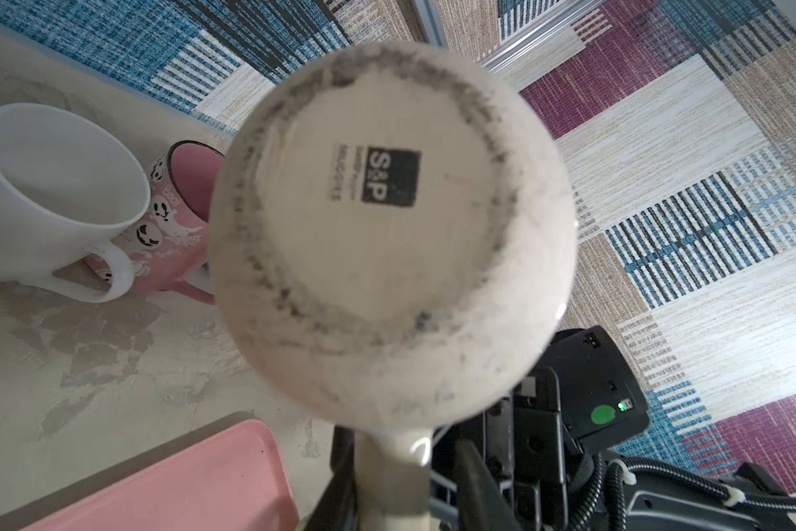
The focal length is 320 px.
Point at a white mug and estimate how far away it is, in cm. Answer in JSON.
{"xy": [73, 184], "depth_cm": 24.1}
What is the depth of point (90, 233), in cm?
20.1
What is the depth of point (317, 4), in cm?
46.3
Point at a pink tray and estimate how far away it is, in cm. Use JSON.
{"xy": [217, 491], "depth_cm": 28.4}
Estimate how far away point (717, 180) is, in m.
0.592
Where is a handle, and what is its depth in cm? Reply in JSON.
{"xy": [114, 256], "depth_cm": 21.3}
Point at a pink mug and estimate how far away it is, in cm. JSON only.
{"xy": [163, 242], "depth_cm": 26.1}
